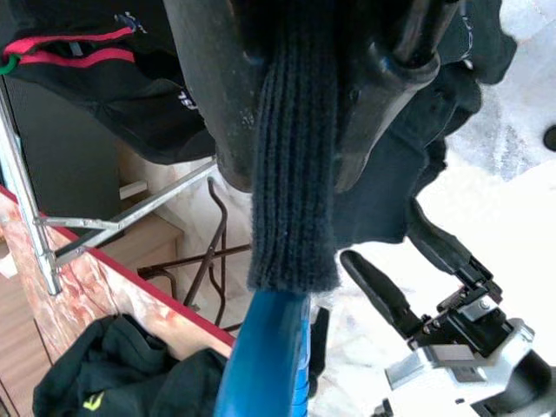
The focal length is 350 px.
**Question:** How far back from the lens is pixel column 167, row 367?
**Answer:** about 595 mm

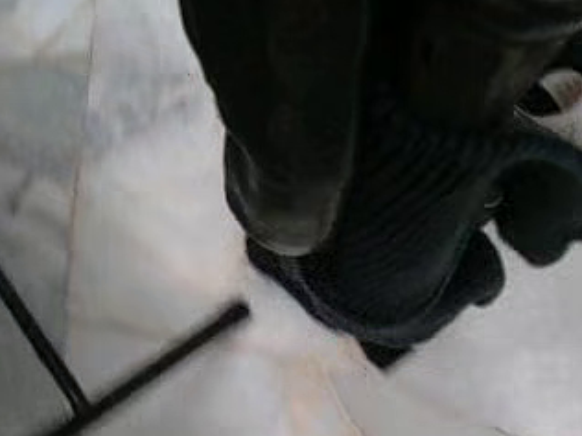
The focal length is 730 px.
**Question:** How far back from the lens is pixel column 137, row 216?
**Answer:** about 701 mm

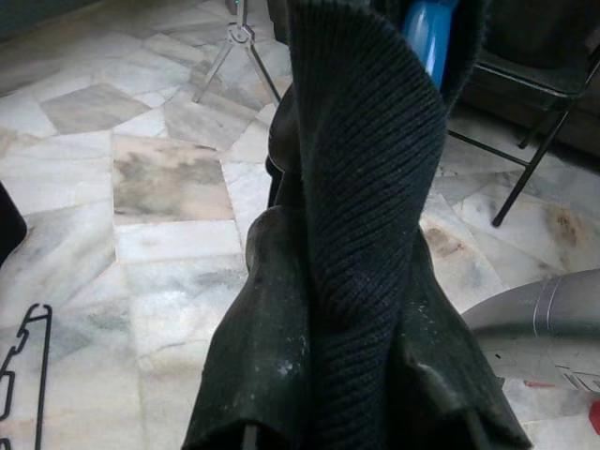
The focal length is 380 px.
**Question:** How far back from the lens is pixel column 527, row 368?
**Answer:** about 337 mm

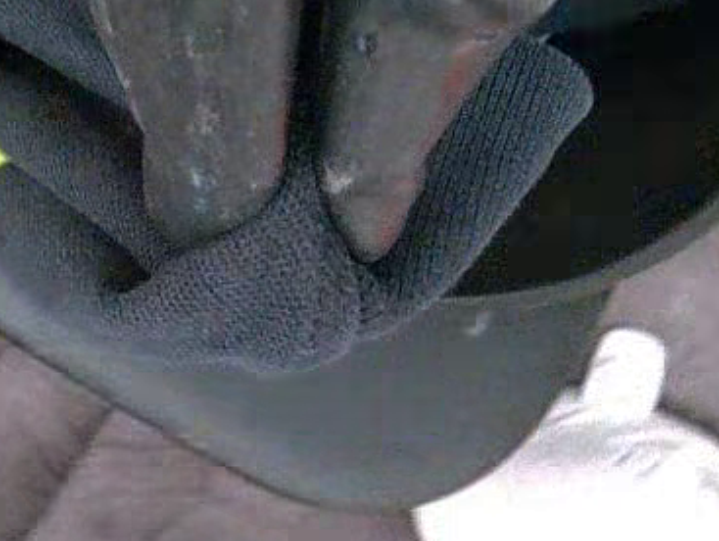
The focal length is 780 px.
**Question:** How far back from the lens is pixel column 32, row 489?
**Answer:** about 840 mm

